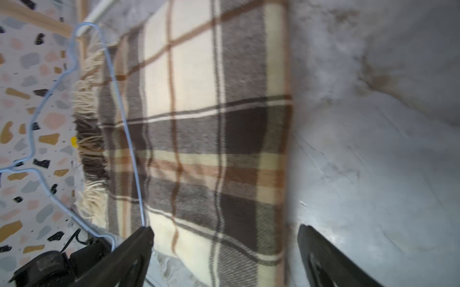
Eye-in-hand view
<question>Should the TCP slide left or right to align with the cloth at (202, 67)?</question>
<answer>I'd say left.</answer>
<question>Would you say the end effector should go up or down, in its camera view, to point directly at the cloth?</question>
<answer>Camera frame says up.</answer>
<question>Quick check: fingertips to the cloth, along the approach axis, how far in mm?</question>
<answer>130 mm or so.</answer>
